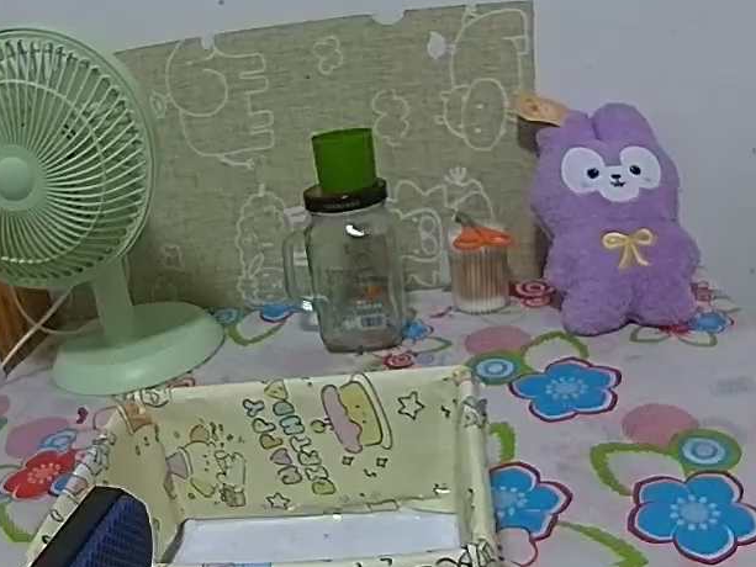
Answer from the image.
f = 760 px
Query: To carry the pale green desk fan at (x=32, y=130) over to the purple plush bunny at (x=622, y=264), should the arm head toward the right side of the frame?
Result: yes
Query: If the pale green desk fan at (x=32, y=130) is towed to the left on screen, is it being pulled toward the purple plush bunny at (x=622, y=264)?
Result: no
